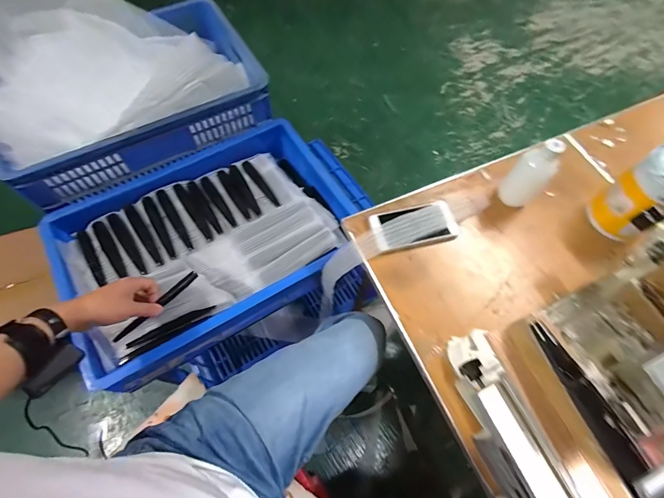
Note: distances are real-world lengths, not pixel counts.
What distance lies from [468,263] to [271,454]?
448 mm

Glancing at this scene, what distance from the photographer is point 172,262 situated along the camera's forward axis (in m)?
0.73

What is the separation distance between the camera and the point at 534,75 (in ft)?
6.18

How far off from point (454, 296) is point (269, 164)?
54.4 centimetres

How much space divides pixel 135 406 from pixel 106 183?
0.73m

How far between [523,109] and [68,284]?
197.1cm

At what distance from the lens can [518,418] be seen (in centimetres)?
32.3

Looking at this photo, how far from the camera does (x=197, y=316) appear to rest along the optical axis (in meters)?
0.68

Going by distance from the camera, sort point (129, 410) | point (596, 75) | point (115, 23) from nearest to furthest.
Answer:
point (115, 23), point (129, 410), point (596, 75)

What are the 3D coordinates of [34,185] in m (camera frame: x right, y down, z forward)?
(-0.593, -0.127, 0.695)

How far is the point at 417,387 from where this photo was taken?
1131 millimetres

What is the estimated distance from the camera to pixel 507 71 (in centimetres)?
189.5

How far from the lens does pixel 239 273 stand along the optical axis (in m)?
0.74

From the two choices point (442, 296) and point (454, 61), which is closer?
point (442, 296)

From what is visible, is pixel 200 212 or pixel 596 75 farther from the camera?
pixel 596 75

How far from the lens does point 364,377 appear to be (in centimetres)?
59.0

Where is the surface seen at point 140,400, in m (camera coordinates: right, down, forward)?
(-0.612, 0.483, 1.115)

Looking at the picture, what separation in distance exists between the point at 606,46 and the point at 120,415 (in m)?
2.99

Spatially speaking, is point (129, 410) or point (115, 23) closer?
point (115, 23)

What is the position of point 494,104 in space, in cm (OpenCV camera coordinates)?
(82.2, -73.4, 176.6)

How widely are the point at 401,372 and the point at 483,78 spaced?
1.61 metres

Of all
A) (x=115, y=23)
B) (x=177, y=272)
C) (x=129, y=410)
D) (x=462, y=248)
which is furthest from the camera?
(x=129, y=410)

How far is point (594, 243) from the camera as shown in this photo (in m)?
0.67
